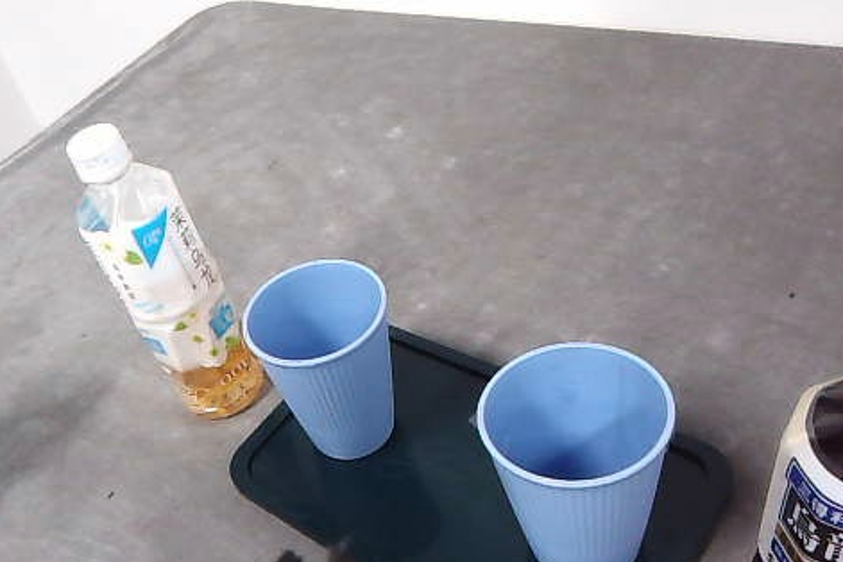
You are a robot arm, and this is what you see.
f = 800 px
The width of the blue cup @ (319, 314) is 72 mm.
